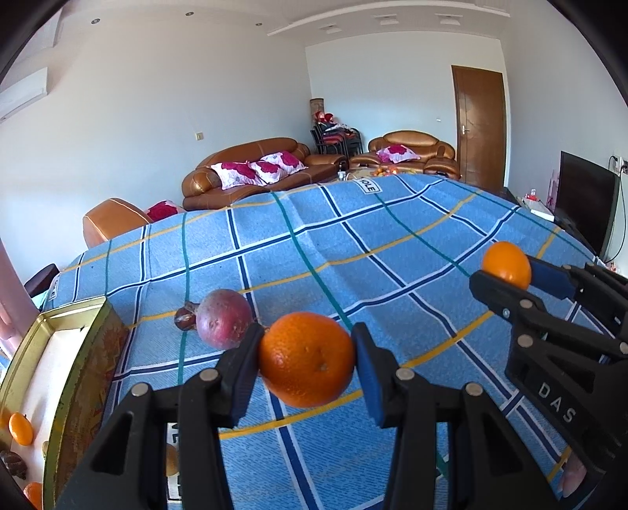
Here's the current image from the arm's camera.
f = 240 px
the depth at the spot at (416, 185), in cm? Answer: 39.0 centimetres
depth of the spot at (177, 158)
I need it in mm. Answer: 2176 millimetres
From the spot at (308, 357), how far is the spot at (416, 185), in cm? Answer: 40.4 centimetres
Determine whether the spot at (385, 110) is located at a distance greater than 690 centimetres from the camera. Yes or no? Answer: no
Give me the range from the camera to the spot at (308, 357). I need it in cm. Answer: 9.3 centimetres
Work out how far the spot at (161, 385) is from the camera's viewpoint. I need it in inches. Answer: 6.4 inches
